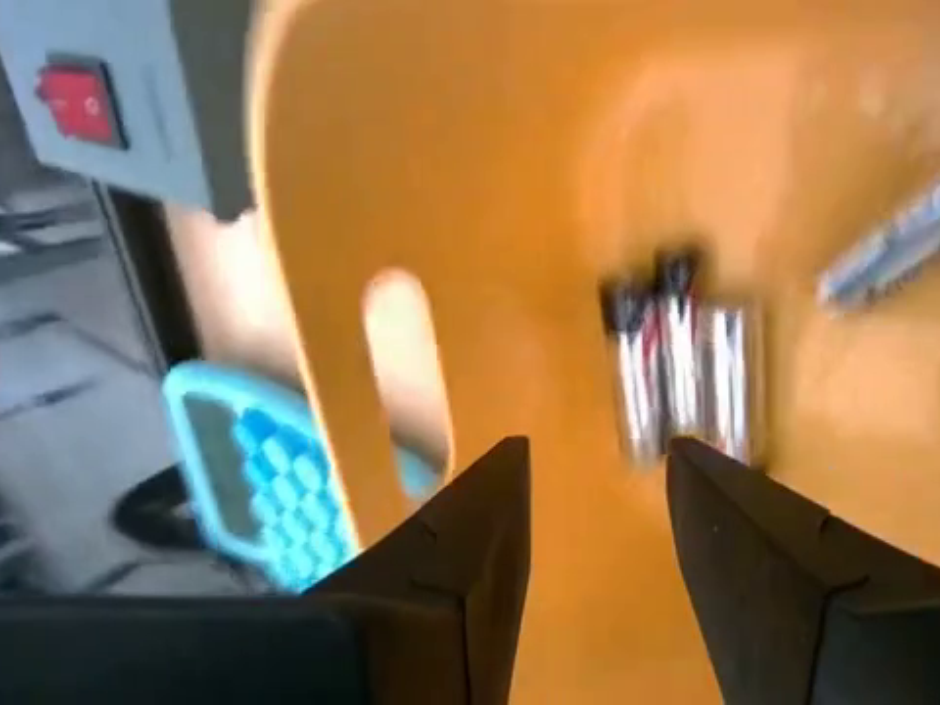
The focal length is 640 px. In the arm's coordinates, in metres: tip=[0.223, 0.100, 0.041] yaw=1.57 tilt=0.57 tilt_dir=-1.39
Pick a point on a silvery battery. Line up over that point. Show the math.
Silvery battery: at (631, 326)
Spot straight below the gripper: (709, 364)
Gap right in the image ≈ -0.019 m
Gap up in the image ≈ 0.006 m
Image right, in the arm's axes = (cos(yaw), sin(yaw)) = (cos(1.57), sin(1.57)) = (0.001, 1.000)
Image up, in the arm's axes = (-sin(yaw), cos(yaw)) = (-1.000, 0.001)
Move = gap right · image right + gap up · image up = -0.019 · (0.001, 1.000) + 0.006 · (-1.000, 0.001) = (-0.006, -0.019) m
New position = tip + move = (0.223, 0.100) + (-0.006, -0.019) = (0.217, 0.081) m
Length of the move = √((-0.006)² + (-0.019)²) = 0.01992 m
Lined up to begin with (within 0.02 m)? 0.01992 < 0.02, so yes
